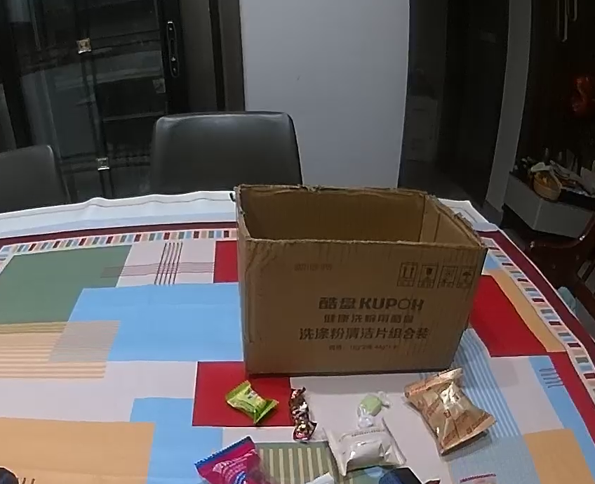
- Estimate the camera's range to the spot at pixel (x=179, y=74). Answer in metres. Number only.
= 1.50
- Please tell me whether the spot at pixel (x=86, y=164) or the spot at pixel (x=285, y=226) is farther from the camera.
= spot at pixel (x=86, y=164)
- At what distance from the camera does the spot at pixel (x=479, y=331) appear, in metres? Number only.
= 0.52
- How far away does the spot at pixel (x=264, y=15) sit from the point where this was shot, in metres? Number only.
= 1.36
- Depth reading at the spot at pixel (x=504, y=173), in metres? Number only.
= 2.65
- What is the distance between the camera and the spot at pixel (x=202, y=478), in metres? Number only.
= 0.30
